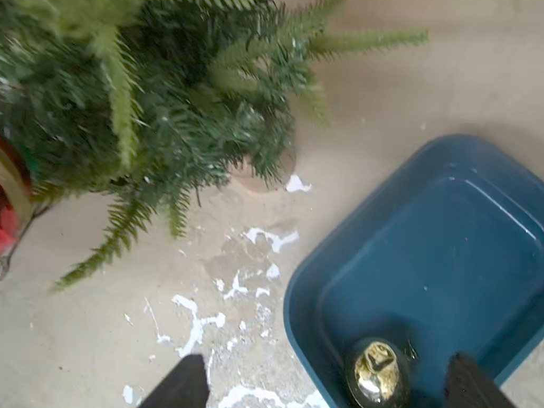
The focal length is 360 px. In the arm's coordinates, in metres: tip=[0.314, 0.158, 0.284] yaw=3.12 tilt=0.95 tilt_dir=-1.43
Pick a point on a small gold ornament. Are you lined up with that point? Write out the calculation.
Small gold ornament: pixel (379, 378)
Where the gripper would land, going straight down: (384, 370)
Error right in the picture ≈ -0.004 m
Error up in the picture ≈ -0.006 m
Picture right, in the arm's axes = (cos(yaw), sin(yaw)) = (cos(3.12), sin(3.12)) = (-1.000, 0.022)
Picture up, in the arm's axes = (-sin(yaw), cos(yaw)) = (-0.022, -1.000)
Move = error right * picture right + error up * picture up = -0.004 * (-1.000, 0.022) + (-0.006) * (-0.022, -1.000) = (0.004, 0.006) m
Goal = tip + move = (0.314, 0.158) + (0.004, 0.006) = (0.318, 0.164) m
Length of the move = sqrt(0.004^2 + 0.006^2) = 0.007 m
Lined up (within 0.02 m)? 0.007 < 0.02, so yes
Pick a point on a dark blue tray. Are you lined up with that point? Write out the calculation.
Dark blue tray: pixel (449, 240)
Where the gripper would land, going straight down: (384, 370)
Error right in the picture ≈ 0.070 m
Error up in the picture ≈ 0.110 m
Picture right, in the arm's axes = (cos(yaw), sin(yaw)) = (cos(3.12), sin(3.12)) = (-1.000, 0.022)
Picture up, in the arm's axes = (-sin(yaw), cos(yaw)) = (-0.022, -1.000)
Move = error right * picture right + error up * picture up = 0.070 * (-1.000, 0.022) + 0.110 * (-0.022, -1.000) = (-0.072, -0.108) m
Goal = tip + move = (0.314, 0.158) + (-0.072, -0.108) = (0.242, 0.050) m
Length of the move = sqrt((-0.072)^2 + (-0.108)^2) = 0.130 m
Lined up (within 0.02 m)? 0.130 >= 0.02, so no
